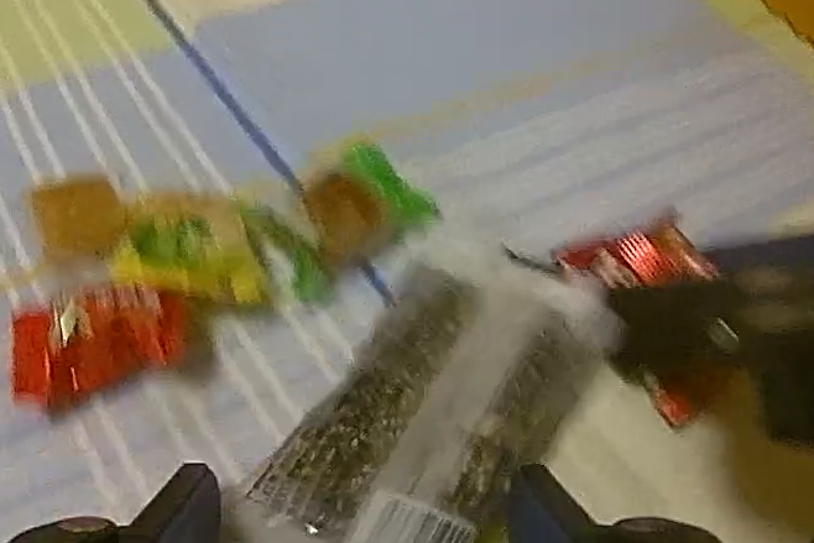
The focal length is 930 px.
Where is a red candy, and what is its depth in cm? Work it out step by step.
Location: (93, 339)
Edge pixels: (80, 292), (111, 384)
Span in the image = √((111 − 80)² + (384 − 292)²) = 97 px
Actual span ≈ 2.0 cm
Distance = focal length × actual span / span in the image = 930 × 2.0 / 97 = 19.2 cm
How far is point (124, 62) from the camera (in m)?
0.261
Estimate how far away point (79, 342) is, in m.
0.178
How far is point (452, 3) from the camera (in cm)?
29.2
